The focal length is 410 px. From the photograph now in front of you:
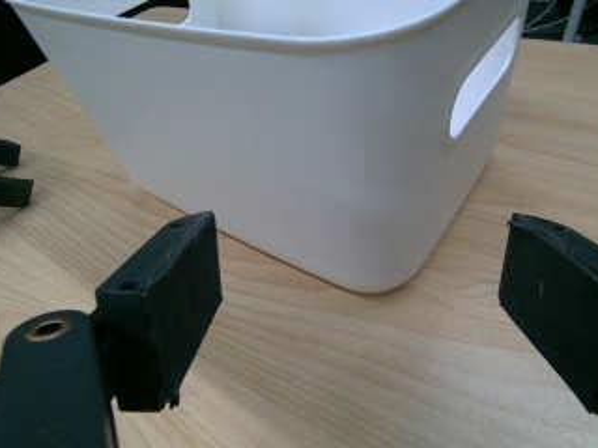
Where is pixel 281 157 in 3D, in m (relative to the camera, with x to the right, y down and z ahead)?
(-0.007, -0.027, 0.166)

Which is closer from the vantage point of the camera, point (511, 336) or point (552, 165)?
point (511, 336)

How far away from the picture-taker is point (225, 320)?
23.6 cm

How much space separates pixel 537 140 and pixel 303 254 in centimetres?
20.3

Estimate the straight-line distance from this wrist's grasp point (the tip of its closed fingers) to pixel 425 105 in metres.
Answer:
0.060

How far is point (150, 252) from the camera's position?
8.0 cm

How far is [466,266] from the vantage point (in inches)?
9.00

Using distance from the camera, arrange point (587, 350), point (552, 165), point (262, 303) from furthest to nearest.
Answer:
point (552, 165), point (262, 303), point (587, 350)

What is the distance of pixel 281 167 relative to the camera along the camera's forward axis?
0.171 metres

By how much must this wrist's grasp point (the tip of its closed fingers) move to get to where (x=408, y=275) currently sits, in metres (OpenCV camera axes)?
(0.042, 0.021, 0.101)

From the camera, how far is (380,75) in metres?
0.121

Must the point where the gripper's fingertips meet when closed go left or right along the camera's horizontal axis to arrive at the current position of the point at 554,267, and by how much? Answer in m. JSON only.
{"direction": "right", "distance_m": 0.034}

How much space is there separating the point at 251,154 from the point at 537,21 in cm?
205.2

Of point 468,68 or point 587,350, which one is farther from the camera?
point 468,68

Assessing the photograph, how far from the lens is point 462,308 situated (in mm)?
211

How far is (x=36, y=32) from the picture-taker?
0.224m

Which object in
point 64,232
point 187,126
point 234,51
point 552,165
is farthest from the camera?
point 64,232

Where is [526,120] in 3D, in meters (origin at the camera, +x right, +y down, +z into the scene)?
(0.179, -0.082, 0.308)

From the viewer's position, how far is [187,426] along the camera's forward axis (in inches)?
7.82

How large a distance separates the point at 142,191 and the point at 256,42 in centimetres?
23.8

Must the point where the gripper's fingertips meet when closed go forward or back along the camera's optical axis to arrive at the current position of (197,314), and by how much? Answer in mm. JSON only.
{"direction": "back", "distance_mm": 26}

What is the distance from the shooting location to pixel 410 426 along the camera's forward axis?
7.00 inches

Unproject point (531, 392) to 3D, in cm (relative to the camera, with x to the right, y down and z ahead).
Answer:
(10.5, 7.7, 17.6)

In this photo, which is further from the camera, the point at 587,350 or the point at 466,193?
the point at 466,193

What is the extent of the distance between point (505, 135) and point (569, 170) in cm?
5.5

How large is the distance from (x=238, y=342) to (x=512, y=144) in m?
0.238

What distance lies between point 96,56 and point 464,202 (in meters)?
0.224
